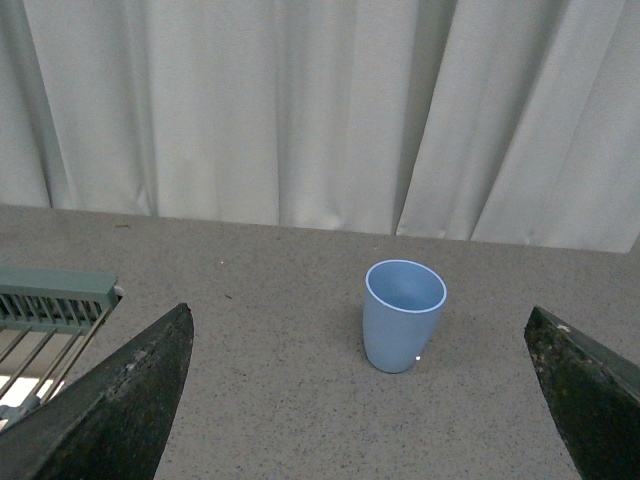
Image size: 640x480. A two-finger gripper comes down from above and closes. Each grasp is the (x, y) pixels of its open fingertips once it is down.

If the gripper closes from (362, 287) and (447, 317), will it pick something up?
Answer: Yes

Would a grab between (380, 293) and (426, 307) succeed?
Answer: No

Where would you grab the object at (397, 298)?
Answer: [[357, 295], [445, 318]]

